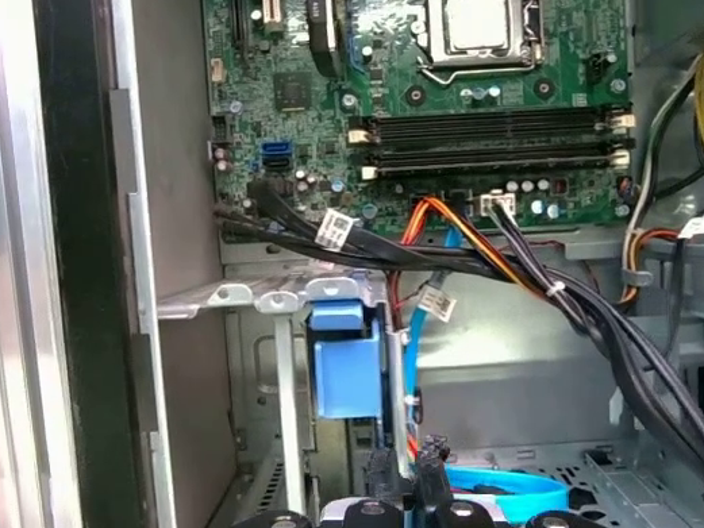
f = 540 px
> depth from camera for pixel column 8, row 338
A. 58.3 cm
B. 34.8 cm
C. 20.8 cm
B.
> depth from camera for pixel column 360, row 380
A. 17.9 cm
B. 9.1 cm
A.
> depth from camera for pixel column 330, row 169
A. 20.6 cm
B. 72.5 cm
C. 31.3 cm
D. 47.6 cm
C.
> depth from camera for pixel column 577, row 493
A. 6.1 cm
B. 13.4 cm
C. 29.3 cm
C.
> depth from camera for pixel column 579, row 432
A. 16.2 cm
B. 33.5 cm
B.
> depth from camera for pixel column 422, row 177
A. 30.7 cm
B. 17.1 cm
A.
